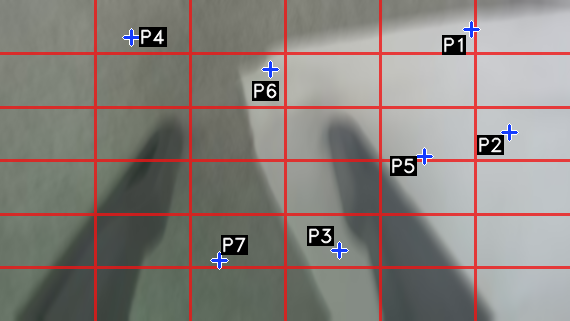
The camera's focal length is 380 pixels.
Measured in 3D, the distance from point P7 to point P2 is 0.092m.
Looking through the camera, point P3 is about 0.110m away.
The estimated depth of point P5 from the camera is 0.110m.
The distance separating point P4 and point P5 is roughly 0.092m.
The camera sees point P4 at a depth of 0.105m.
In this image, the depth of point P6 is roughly 0.107m.
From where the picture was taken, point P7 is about 0.108m away.
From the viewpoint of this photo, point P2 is 0.112m away.
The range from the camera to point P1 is 0.109m.
